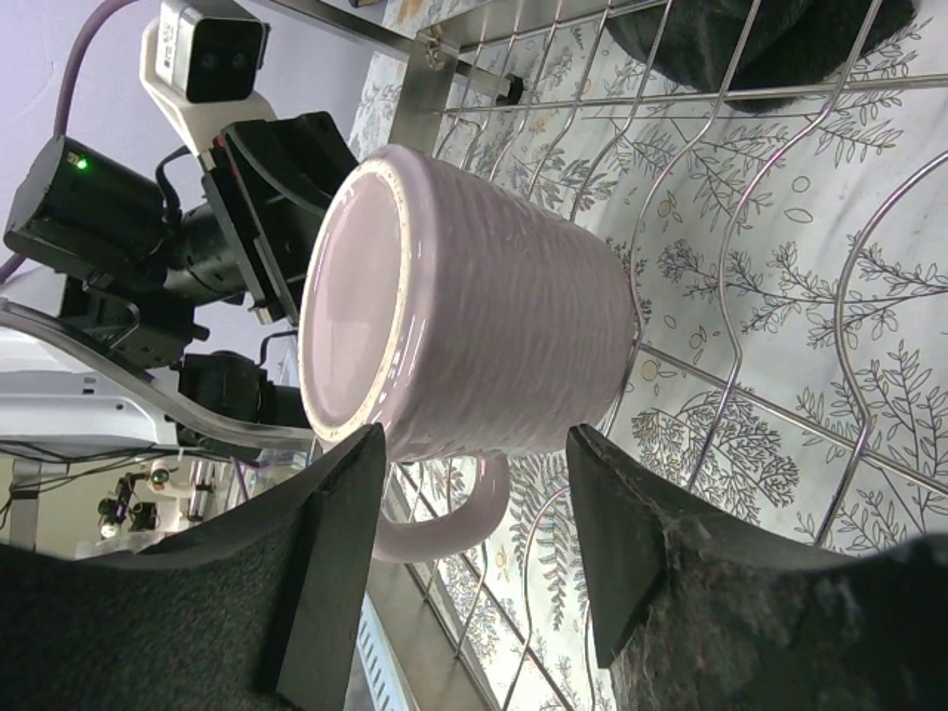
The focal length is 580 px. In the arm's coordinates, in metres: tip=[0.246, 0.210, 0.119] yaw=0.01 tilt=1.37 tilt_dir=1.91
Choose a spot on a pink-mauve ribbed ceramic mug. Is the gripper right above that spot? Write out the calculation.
Pink-mauve ribbed ceramic mug: pixel (465, 325)
Where the gripper would land: (746, 466)
Error right in the image ≈ 0.005 m, ignoring height (the point only appears left of the landing spot because of the viewpoint)
Error up in the image ≈ 0.027 m
Image right, in the arm's axes = (cos(yaw), sin(yaw)) = (cos(0.01), sin(0.01)) = (1.000, 0.010)
Image up, in the arm's axes = (-sin(yaw), cos(yaw)) = (-0.010, 1.000)
Move = error right × image right + error up × image up = 0.005 × (1.000, 0.010) + 0.027 × (-0.010, 1.000) = (0.005, 0.027) m
Target = tip + move = (0.246, 0.210) + (0.005, 0.027) = (0.251, 0.237) m
Distance to move = √(0.005² + 0.027²) = 0.027 m
Lined up (within 0.02 m)? 0.027 ≥ 0.02, so no
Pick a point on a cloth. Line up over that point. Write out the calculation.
Cloth: pixel (802, 40)
Where the gripper would land: (746, 466)
Error right in the image ≈ 0.053 m
Error up in the image ≈ 0.137 m
Image right, in the arm's axes = (cos(yaw), sin(yaw)) = (cos(0.01), sin(0.01)) = (1.000, 0.010)
Image up, in the arm's axes = (-sin(yaw), cos(yaw)) = (-0.010, 1.000)
Move = error right × image right + error up × image up = 0.053 × (1.000, 0.010) + 0.137 × (-0.010, 1.000) = (0.052, 0.138) m
Target = tip + move = (0.246, 0.210) + (0.052, 0.138) = (0.298, 0.348) m
Distance to move = √(0.052² + 0.138²) = 0.147 m
Lined up to begin with (within 0.02 m)? 0.147 ≥ 0.02, so no
